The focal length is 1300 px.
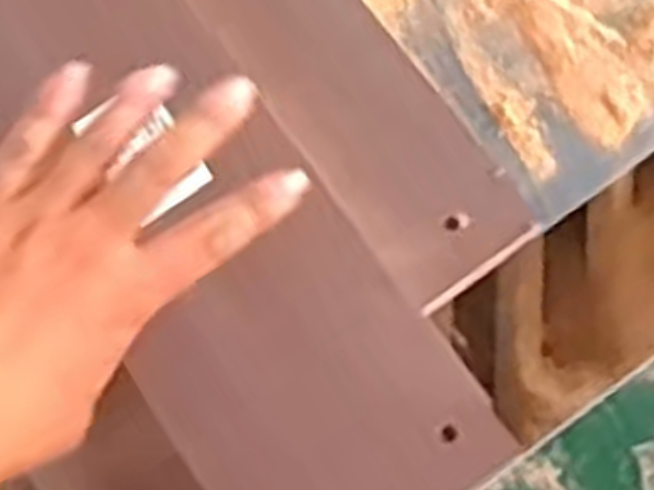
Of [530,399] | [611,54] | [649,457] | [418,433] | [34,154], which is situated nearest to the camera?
[34,154]

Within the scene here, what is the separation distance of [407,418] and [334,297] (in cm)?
6.1

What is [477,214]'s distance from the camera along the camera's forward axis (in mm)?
587

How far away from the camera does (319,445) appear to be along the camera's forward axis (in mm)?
554

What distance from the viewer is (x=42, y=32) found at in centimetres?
59.9

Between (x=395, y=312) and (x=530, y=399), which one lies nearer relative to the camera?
(x=395, y=312)

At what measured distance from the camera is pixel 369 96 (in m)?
0.59

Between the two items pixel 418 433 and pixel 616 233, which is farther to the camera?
pixel 616 233

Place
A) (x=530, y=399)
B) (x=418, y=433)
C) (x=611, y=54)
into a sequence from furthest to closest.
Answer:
(x=530, y=399)
(x=611, y=54)
(x=418, y=433)

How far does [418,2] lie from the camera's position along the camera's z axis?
2.066 ft

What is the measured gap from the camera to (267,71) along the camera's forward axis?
595 mm

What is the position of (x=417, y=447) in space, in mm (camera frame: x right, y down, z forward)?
(38, 85, 552)

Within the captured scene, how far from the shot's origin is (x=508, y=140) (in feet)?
2.01

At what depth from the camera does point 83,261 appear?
469 mm

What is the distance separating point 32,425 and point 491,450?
0.20 meters

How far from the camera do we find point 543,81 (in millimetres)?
615

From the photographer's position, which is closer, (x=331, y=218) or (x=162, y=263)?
(x=162, y=263)

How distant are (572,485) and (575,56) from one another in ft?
3.16

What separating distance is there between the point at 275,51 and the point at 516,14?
0.396 feet

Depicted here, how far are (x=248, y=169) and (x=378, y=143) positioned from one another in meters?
0.06

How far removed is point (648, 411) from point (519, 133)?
0.97 metres

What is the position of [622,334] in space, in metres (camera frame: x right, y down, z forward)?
(0.159, 0.048, 0.708)

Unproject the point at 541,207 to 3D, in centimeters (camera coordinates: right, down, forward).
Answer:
(10.1, -1.8, 61.6)
